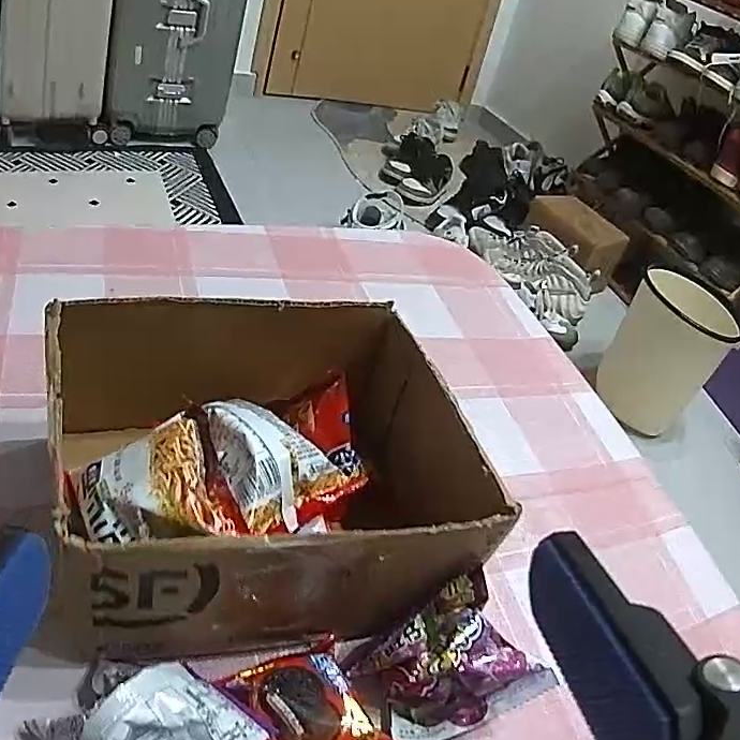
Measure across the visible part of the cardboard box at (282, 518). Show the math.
Physical size ≈ 18.1 cm
Edges: (281, 303), (284, 640)
Size in the image = √((284 - 281)² + (640 - 303)²) = 337 px
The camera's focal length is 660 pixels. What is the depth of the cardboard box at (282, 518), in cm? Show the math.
Distance = focal length × physical size / size in the image = 660 × 18.1 / 337 = 35.4 cm
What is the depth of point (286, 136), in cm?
205.4
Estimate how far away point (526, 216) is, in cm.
171.1
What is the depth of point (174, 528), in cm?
26.9
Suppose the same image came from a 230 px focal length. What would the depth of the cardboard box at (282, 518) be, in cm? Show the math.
Distance = focal length × physical size / size in the image = 230 × 18.1 / 337 = 12.4 cm
